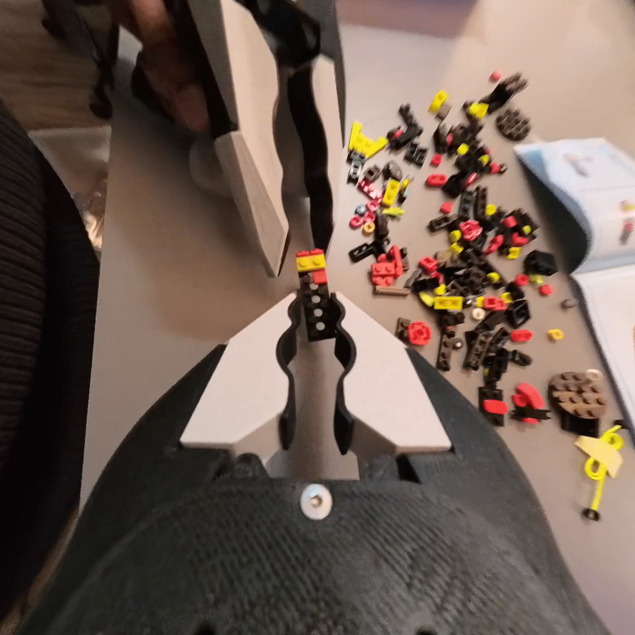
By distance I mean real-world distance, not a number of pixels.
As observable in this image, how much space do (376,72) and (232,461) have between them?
307 mm

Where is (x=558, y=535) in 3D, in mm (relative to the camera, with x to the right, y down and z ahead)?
(152, 138, 168)

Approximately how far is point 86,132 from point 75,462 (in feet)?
0.944

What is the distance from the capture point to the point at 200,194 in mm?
184

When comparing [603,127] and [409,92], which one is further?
[603,127]

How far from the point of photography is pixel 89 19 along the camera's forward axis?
2.894 feet

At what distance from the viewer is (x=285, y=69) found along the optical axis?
0.142m

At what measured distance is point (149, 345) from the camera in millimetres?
158

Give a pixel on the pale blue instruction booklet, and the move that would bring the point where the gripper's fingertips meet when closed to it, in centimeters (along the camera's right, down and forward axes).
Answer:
(584,192), offset (20.7, -8.2, 5.4)

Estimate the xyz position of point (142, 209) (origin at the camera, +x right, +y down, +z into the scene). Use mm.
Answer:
(-115, -71, 175)

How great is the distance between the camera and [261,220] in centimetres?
12.4

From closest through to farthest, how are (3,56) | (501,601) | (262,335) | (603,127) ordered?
1. (501,601)
2. (262,335)
3. (603,127)
4. (3,56)

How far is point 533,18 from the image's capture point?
0.919ft

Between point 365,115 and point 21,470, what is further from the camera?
point 365,115

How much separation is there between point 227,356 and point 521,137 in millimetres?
310

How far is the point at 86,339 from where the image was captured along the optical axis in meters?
0.160

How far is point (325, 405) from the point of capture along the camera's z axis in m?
0.166

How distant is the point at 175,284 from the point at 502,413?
229 millimetres
